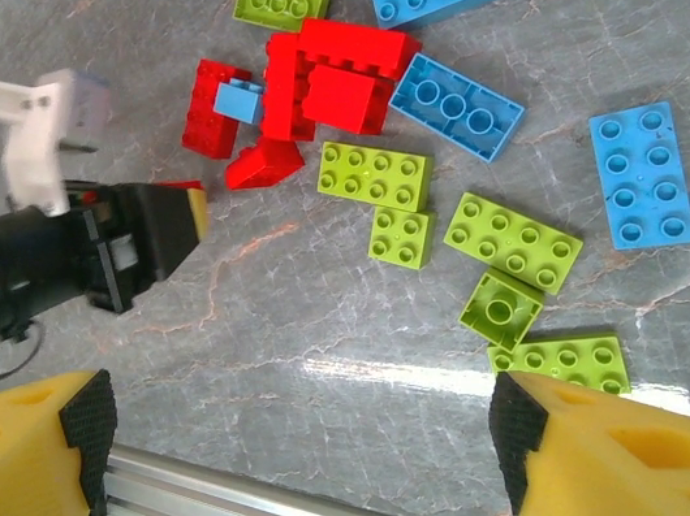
direction to move the yellow-green brick located at (272, 1) to reach the light blue lego located at (634, 141), left or right: right
The answer for where the light blue lego located at (634, 141) is vertically in the image relative to the yellow-green brick located at (272, 1) is down.
